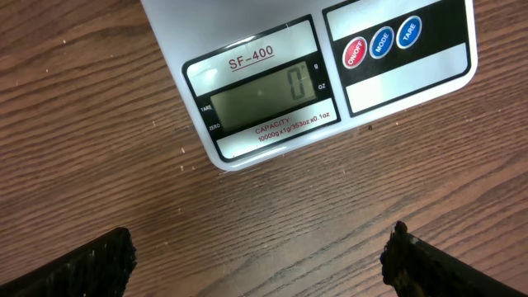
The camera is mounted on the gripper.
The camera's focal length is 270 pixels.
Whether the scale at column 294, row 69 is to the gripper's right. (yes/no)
Yes
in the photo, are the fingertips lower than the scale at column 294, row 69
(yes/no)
Yes
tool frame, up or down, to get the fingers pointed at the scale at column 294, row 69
Up
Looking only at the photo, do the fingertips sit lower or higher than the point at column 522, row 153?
Lower
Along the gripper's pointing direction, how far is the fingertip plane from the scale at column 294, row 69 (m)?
0.069 meters
